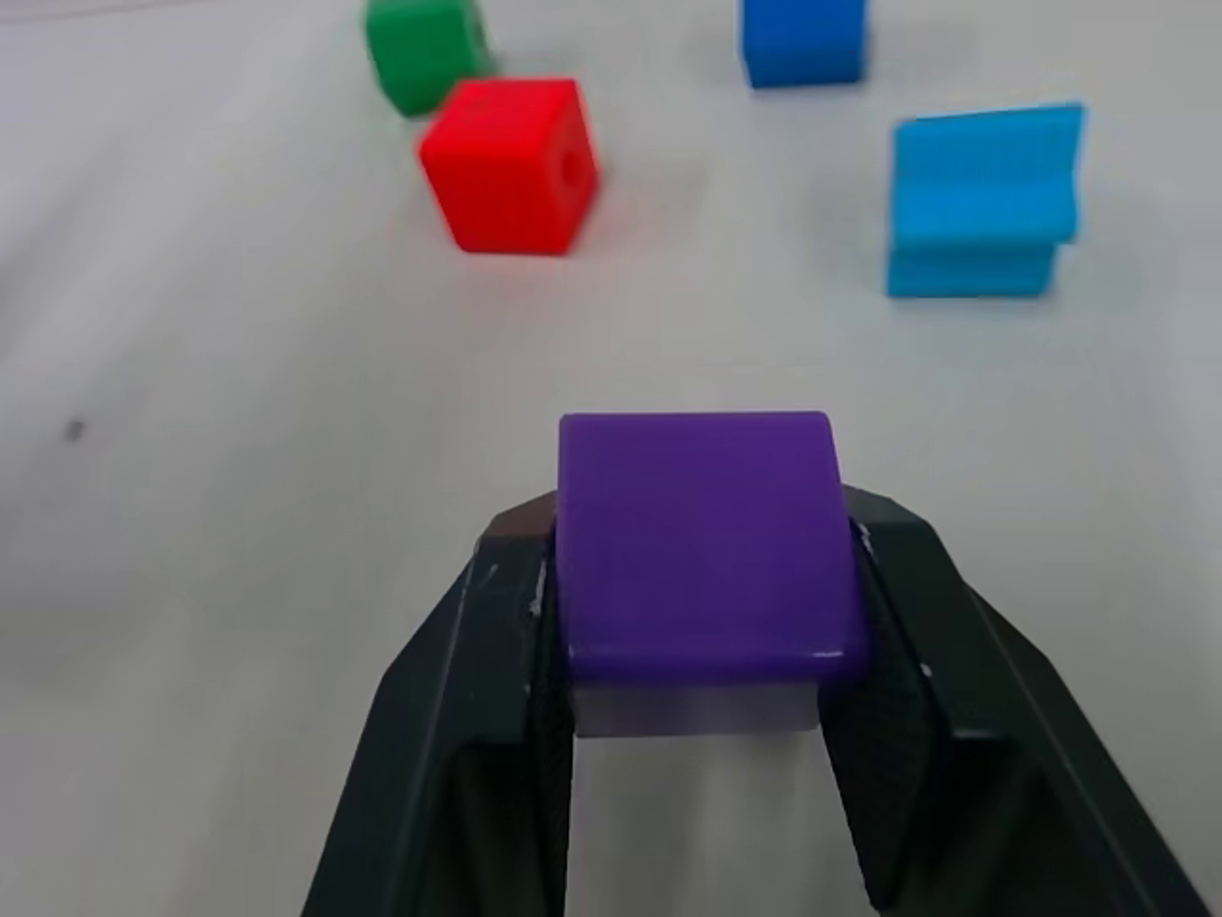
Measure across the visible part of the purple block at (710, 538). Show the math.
Real span ≈ 3.4 cm
Edge pixels: (708, 414), (714, 733)
Apparent span = √((714 - 708)² + (733 - 414)²) = 319 px
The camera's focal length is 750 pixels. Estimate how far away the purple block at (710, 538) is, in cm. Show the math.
Depth = focal length × real span / apparent span = 750 × 3.4 / 319 = 8.0 cm
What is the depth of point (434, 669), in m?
0.062
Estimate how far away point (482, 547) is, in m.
0.071
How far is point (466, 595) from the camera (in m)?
0.066
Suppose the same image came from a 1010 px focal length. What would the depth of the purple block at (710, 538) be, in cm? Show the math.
Depth = focal length × real span / apparent span = 1010 × 3.4 / 319 = 10.8 cm
